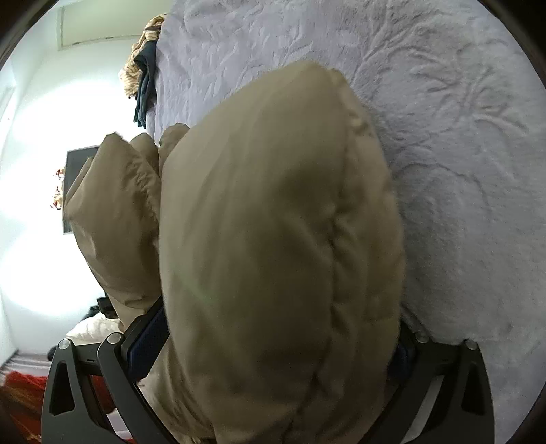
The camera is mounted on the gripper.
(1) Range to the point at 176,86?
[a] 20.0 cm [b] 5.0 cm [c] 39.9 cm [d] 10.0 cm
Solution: [c] 39.9 cm
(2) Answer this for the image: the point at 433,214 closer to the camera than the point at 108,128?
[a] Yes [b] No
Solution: [a] Yes
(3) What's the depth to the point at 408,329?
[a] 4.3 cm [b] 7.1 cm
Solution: [b] 7.1 cm
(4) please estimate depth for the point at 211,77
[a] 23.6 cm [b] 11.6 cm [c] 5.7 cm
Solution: [a] 23.6 cm
